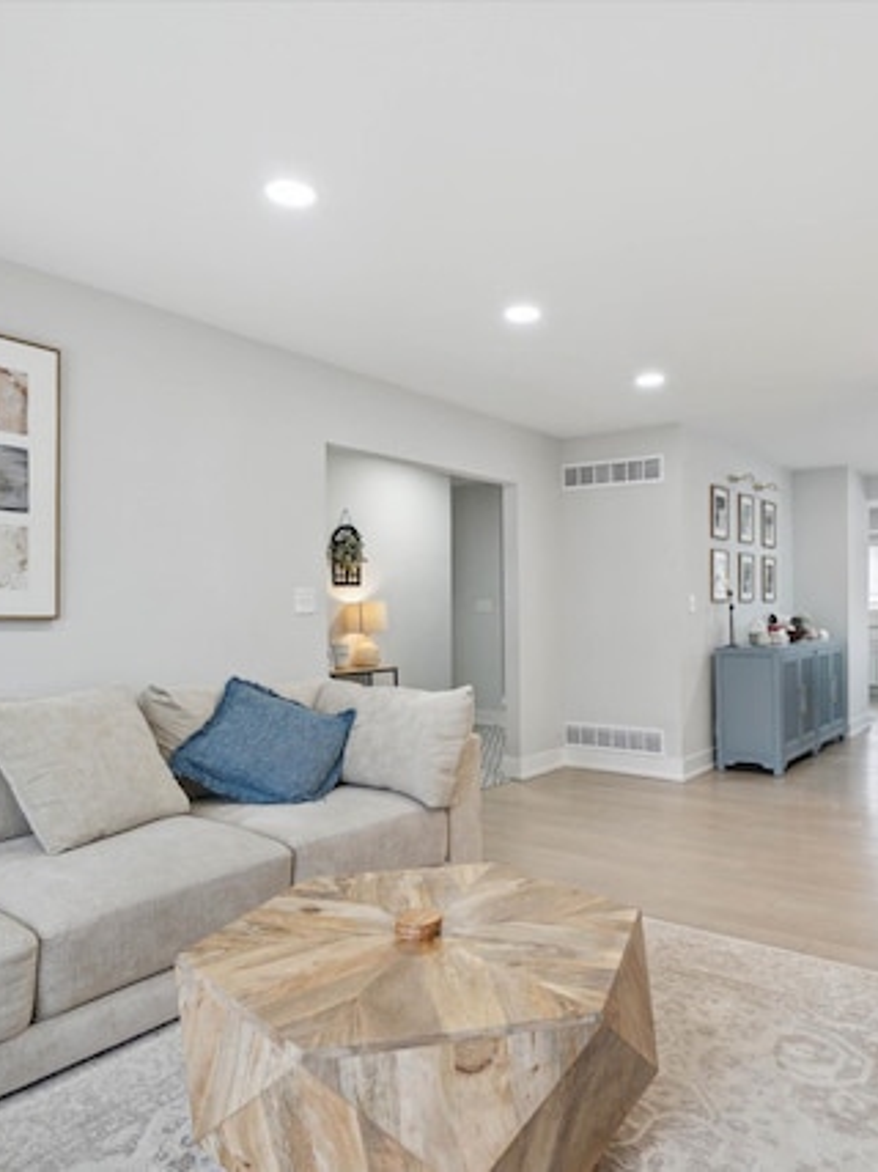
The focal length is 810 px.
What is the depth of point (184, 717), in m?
3.096
